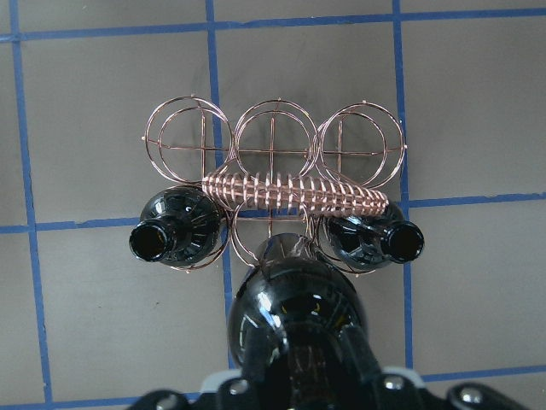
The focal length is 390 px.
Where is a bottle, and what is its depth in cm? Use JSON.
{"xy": [175, 234], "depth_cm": 27.4}
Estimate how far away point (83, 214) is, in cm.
50.3
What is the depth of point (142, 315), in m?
0.52
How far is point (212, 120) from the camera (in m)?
0.50
